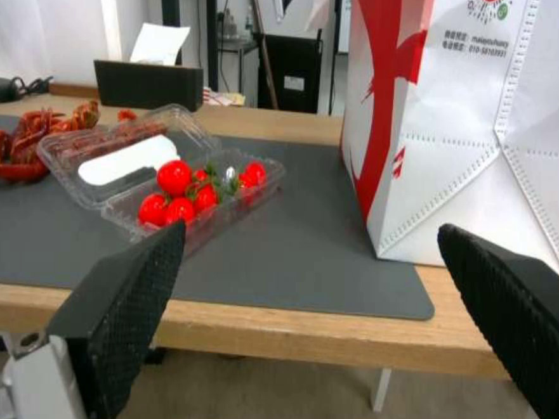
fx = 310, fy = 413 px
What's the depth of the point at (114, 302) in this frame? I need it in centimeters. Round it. 8 centimeters
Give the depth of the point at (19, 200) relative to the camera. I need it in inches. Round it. 14 inches
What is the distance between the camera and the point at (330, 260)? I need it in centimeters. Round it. 31 centimeters
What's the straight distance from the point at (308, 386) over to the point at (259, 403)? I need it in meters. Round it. 0.19 meters
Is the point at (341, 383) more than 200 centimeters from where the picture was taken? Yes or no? No
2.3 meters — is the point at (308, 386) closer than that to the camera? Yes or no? Yes
